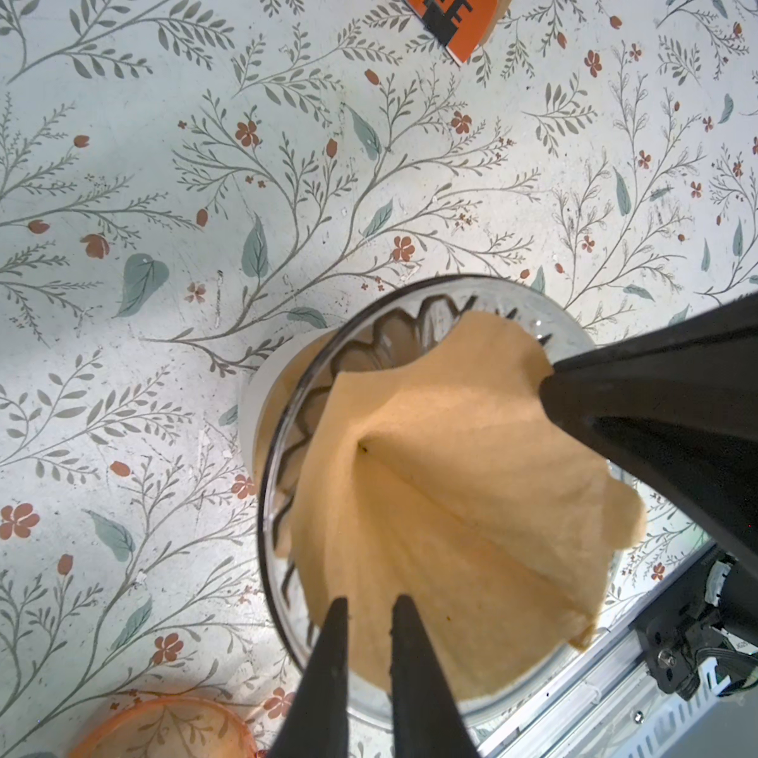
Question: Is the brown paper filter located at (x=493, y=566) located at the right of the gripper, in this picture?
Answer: yes

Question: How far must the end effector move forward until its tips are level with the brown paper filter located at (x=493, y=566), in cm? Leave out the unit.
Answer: 3.6

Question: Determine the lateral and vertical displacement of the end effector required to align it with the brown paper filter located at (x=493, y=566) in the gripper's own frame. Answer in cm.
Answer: right: 4.1; down: 2.4

